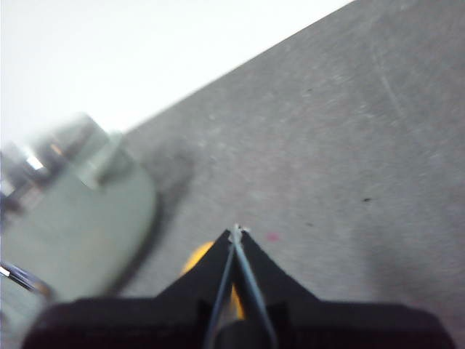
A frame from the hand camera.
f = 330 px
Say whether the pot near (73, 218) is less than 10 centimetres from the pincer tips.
Nope
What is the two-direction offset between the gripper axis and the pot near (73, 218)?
15.9 centimetres left, 8.2 centimetres down
